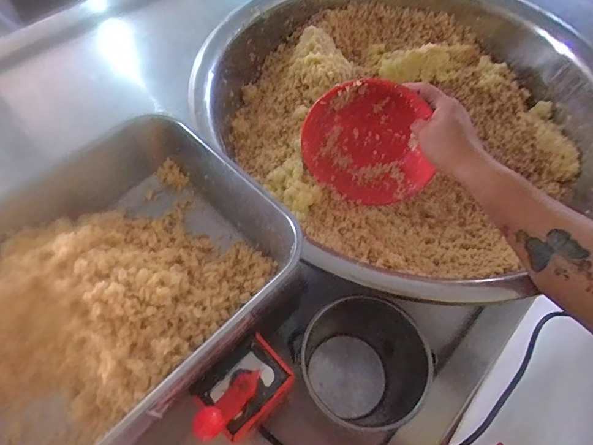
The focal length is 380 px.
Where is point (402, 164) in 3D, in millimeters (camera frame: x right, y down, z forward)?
(143, -78, 518)

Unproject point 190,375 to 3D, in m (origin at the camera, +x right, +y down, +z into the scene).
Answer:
(-0.093, 0.133, 0.334)

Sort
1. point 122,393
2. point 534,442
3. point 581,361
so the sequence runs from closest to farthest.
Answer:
point 122,393 < point 581,361 < point 534,442

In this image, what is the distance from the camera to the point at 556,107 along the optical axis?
0.615 meters

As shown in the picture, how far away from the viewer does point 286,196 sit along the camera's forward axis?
0.508m

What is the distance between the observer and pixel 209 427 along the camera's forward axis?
29.1 centimetres

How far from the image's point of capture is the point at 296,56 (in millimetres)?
610

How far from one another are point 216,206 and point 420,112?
0.853 feet

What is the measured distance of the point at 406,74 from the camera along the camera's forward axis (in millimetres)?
634

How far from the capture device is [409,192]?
19.94 inches

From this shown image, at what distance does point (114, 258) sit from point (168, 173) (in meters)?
0.112

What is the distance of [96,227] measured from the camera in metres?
0.311

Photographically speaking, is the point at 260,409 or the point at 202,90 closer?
the point at 260,409

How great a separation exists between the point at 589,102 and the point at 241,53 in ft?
1.781

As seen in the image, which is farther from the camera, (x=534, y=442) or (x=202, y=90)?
(x=534, y=442)

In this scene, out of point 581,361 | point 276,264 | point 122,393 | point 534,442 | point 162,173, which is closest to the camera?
point 122,393

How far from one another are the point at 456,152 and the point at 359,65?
1.113ft

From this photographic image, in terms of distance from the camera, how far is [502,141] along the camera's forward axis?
0.624 meters

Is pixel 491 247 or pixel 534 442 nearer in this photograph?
pixel 491 247

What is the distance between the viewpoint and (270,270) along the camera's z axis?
329mm

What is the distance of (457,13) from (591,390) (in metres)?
0.691

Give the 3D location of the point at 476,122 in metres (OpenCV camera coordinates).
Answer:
(0.307, -0.170, 0.653)

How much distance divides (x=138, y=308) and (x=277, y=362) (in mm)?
139
